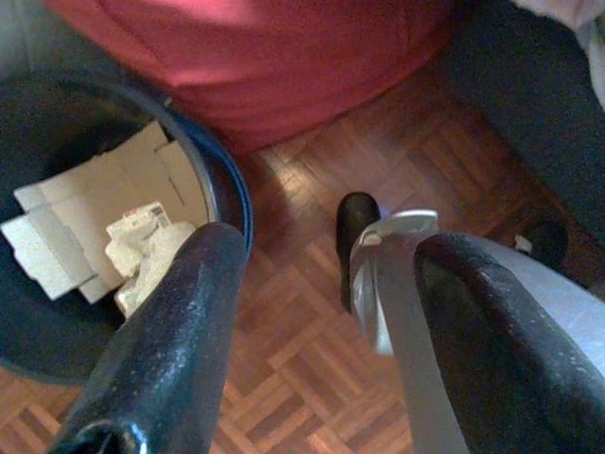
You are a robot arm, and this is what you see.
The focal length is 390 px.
**How far off is the point at column 6, row 222 from the point at column 522, row 222, in cm? Digits only.**
73.2

**Give the depth of the point at column 467, row 222 relative to the camera. In cm, please. Digits only.**
61.4

**what depth is the point at column 169, row 306 at
In cm, please. Digits only.**
6.4

**Is the point at column 522, row 222 or is the point at column 8, row 264 the farther one from the camera?**
point at column 522, row 222

**Give me the range from the camera to the point at column 528, row 234. In cm, please. Digits only.**
60.6

**does the camera sit more than 10 cm from the point at column 225, row 261
(yes/no)**
No

**Distance of the point at column 6, row 222 from the lens, in cm? Digits only.**
45.4

**Can you estimate how far the point at column 467, row 222 is from the point at column 8, row 264, in cm? Digits only.**
64.4

